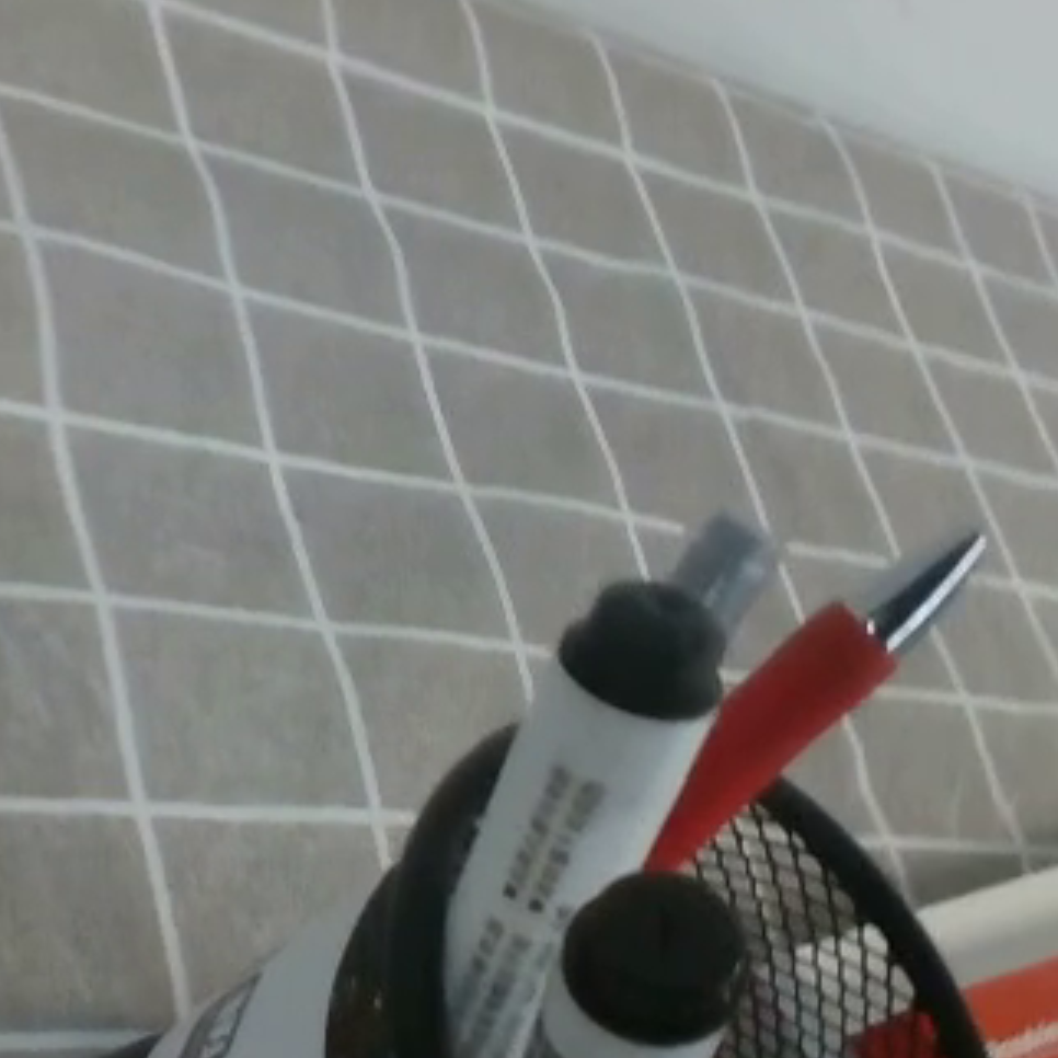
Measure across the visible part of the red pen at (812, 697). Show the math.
Real size ≈ 1.1 cm
Opposite edges: (773, 654), (835, 722)
Size in the image = √((835 - 773)² + (722 - 654)²) = 92 px
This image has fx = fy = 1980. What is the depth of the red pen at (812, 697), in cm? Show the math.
Depth = focal length · real size / size in the image = 1980 · 1.1 / 92 = 23.7 cm
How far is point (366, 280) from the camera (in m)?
0.425
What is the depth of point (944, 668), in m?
0.479
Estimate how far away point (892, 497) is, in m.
0.501
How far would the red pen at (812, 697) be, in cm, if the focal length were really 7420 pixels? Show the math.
Depth = focal length · real size / size in the image = 7420 · 1.1 / 92 = 88.7 cm
